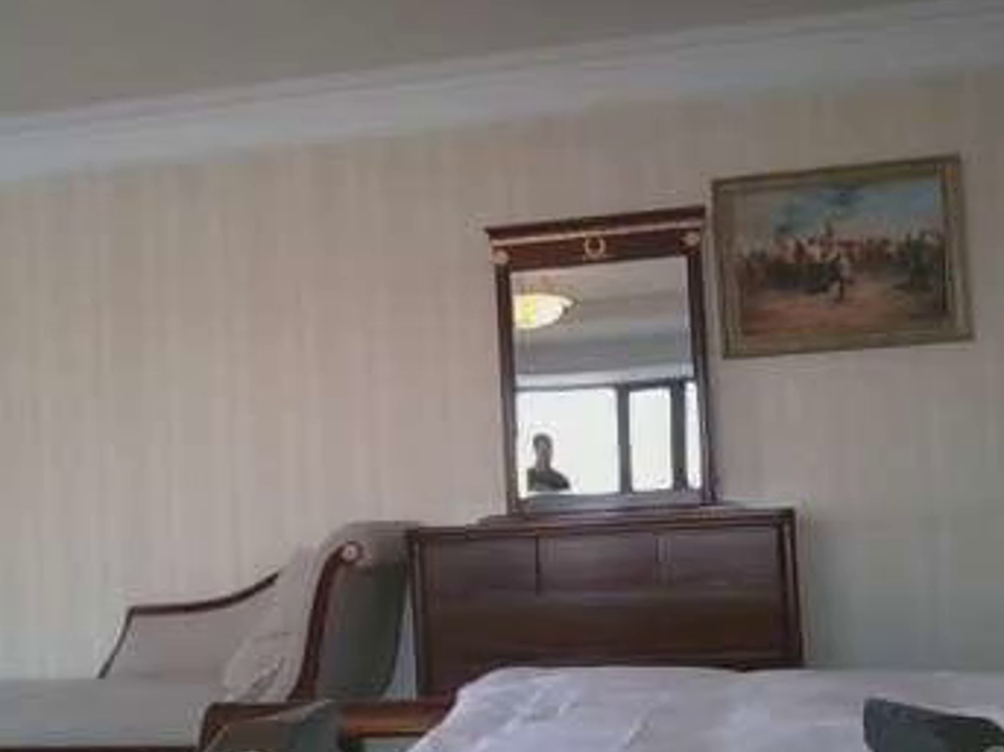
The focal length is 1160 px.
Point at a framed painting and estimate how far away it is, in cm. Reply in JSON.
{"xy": [838, 256], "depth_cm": 370.7}
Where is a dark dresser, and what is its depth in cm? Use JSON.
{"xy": [648, 583], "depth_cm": 332.0}
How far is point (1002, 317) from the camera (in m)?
3.621
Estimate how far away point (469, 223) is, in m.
3.935
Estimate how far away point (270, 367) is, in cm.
403.7
